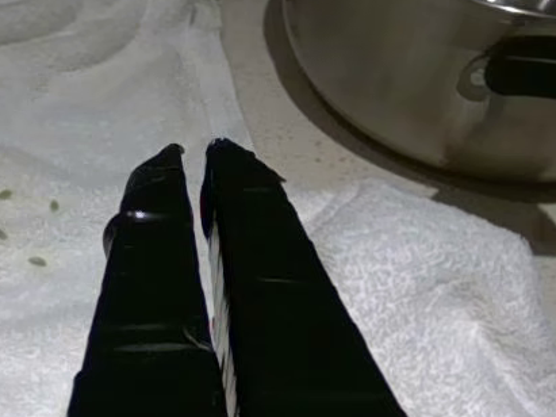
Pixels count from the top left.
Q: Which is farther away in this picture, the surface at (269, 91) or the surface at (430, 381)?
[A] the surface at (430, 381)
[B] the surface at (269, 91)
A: [B]
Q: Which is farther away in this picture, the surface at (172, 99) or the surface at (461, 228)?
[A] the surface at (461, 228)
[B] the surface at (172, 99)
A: [B]
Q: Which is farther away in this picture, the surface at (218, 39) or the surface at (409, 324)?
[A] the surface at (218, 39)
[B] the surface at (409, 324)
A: [A]
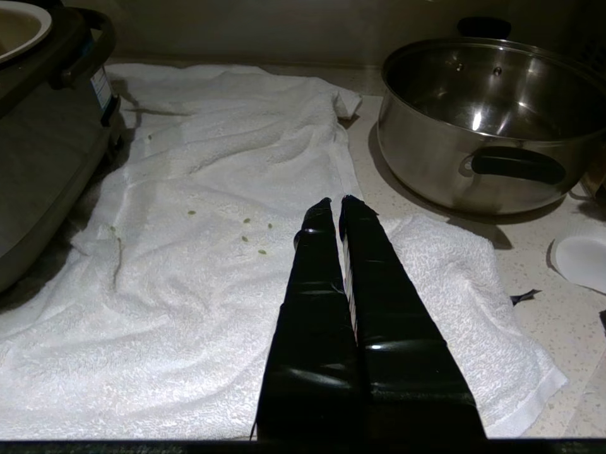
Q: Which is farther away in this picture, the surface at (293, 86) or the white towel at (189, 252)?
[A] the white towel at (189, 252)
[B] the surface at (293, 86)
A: [B]
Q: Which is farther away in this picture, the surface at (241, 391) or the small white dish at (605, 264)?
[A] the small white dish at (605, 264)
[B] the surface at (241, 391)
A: [A]
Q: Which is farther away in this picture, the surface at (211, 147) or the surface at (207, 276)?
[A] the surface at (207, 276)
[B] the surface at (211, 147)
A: [B]
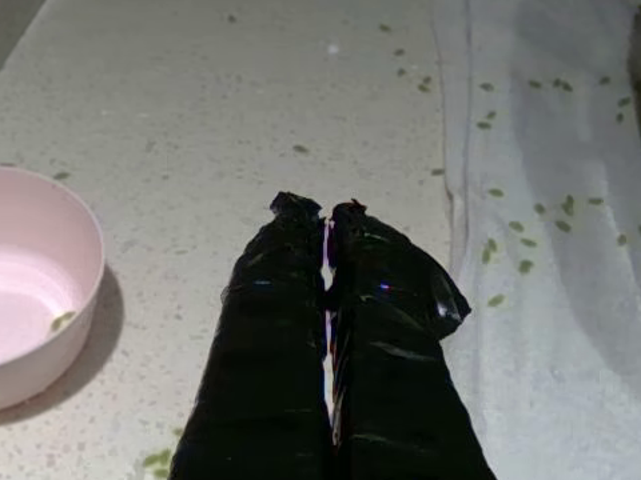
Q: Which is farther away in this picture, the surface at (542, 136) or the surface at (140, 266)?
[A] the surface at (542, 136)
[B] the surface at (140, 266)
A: [A]
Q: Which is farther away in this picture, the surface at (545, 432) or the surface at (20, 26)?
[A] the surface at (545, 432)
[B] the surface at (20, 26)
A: [B]
